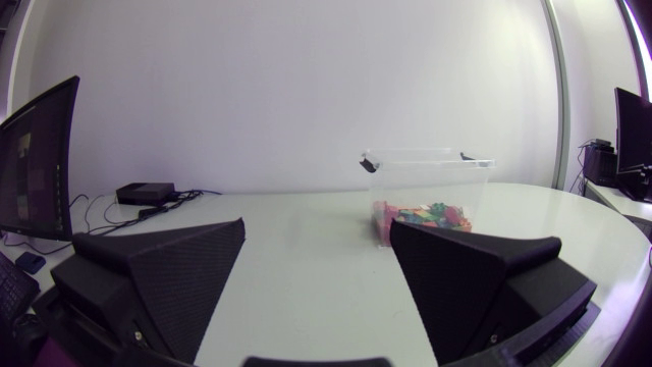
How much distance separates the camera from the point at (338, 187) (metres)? ~0.820 metres
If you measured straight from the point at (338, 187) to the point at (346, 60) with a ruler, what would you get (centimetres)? ~44.6 centimetres
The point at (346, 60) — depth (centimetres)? ~72.9 centimetres
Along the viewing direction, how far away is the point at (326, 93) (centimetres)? ~75.2 centimetres
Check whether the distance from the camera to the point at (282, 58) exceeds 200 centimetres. no
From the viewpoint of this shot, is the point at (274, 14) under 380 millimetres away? no
